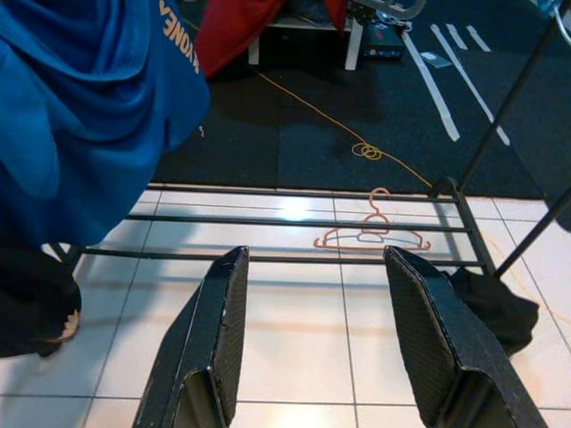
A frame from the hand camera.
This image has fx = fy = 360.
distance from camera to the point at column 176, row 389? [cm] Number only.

6.4

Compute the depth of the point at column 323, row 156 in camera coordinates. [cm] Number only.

129.0

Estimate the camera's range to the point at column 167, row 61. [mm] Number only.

547

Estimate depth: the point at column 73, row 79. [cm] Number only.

38.3

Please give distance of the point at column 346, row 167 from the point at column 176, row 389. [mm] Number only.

1233

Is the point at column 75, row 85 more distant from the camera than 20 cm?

yes

